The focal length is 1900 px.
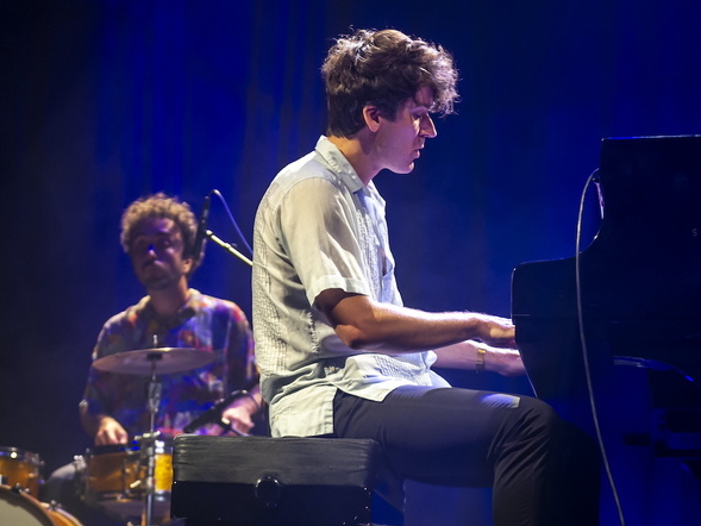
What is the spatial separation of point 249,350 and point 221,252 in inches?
32.3

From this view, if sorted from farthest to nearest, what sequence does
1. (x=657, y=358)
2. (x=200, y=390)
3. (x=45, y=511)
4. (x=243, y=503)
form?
(x=200, y=390) → (x=45, y=511) → (x=243, y=503) → (x=657, y=358)

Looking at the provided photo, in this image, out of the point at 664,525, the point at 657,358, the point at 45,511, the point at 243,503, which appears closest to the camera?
the point at 657,358

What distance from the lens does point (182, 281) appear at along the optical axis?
10.5 metres

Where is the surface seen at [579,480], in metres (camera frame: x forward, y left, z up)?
(4.31, -0.52, -0.49)

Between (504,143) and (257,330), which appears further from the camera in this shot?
(504,143)

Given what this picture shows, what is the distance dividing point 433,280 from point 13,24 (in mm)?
3333

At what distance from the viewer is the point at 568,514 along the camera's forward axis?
13.8 ft

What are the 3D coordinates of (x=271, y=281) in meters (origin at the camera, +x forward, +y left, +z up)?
(5.27, 0.22, -0.05)

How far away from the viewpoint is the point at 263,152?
1050 centimetres

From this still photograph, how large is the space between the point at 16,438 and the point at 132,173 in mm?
1761

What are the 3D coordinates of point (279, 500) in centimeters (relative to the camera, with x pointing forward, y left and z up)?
(466, 18, -58)

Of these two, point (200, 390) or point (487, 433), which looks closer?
point (487, 433)

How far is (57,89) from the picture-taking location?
1128 cm

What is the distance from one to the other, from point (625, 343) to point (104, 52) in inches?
297

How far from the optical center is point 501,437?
4.40 metres

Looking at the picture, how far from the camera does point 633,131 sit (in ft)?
30.8

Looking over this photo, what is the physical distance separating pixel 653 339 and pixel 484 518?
5189 mm

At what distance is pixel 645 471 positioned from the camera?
17.9ft

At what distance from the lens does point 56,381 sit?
1135cm

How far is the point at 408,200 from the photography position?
989cm

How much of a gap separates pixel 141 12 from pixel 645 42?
3070 mm

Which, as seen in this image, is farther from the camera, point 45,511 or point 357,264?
point 45,511
